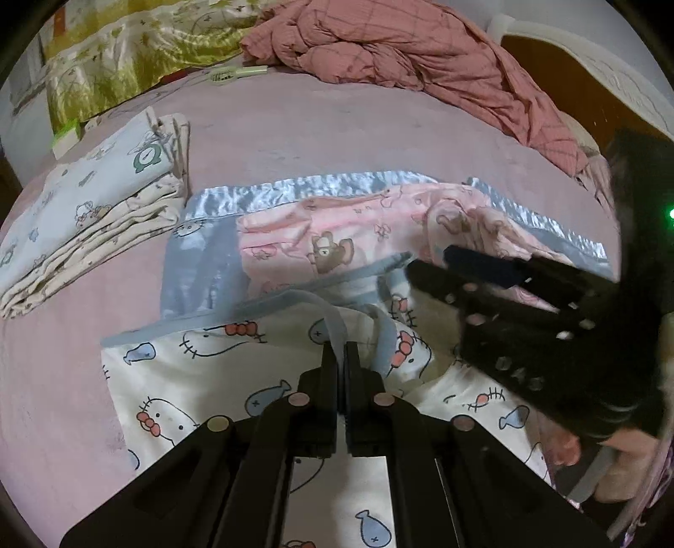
Input: What is the direct line distance between point (x=337, y=193) and point (x=348, y=466)? (in centimetres) Tell me briefly.
Output: distance from point (x=337, y=193) to point (x=348, y=466) is roughly 22.3 cm
Input: I wonder if point (x=337, y=193) is further away from the camera than point (x=196, y=214). Return a boolean.
Output: True
Input: Report the point-to-point distance between point (x=383, y=471) and point (x=132, y=383). (in centimetres) Tell me briefly.
Output: The estimated distance from point (x=132, y=383) to point (x=383, y=471) is 16.9 cm.
Input: Which sits closer to the camera, point (x=136, y=244) or point (x=132, y=383), in this frame? Tell me briefly.
Output: For point (x=136, y=244) versus point (x=132, y=383), closer to the camera is point (x=132, y=383).
Input: depth from camera for point (x=383, y=471)
(in centimetres) Tell me briefly.
Output: Point (x=383, y=471) lies at roughly 11.0 cm from the camera.
Input: how far between point (x=196, y=214) and point (x=351, y=267)
(in centimetres) Tell me briefly.
Output: The Euclidean distance from point (x=196, y=214) to point (x=351, y=267) measures 14.8 cm.
Input: Which is the more distant of point (x=351, y=267) and point (x=348, y=466)? Tell me briefly.
Output: Of point (x=351, y=267) and point (x=348, y=466), the more remote from the camera is point (x=351, y=267).
